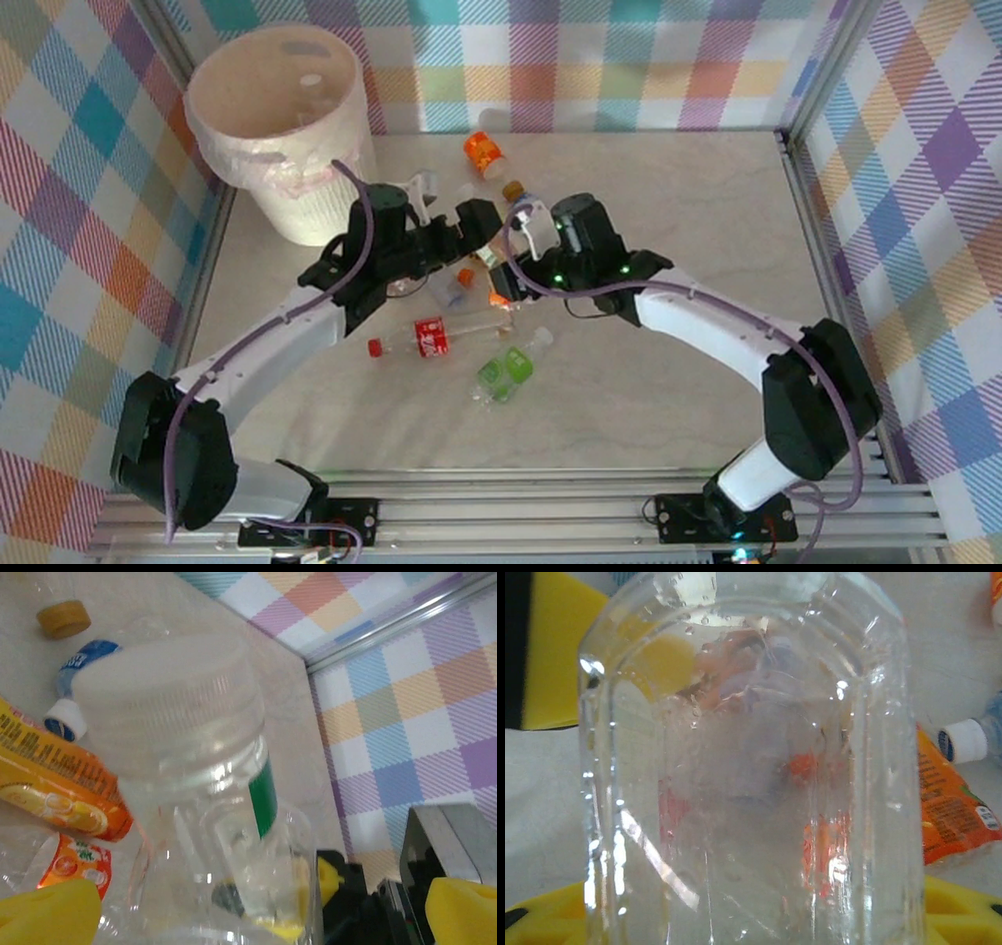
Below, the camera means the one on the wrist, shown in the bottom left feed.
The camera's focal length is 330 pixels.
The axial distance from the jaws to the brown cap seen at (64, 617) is 24.2 centimetres.
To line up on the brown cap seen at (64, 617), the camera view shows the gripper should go up.
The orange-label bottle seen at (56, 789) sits 22.1 centimetres from the camera.
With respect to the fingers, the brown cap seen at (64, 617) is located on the left.
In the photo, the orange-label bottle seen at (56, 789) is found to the left of the gripper.
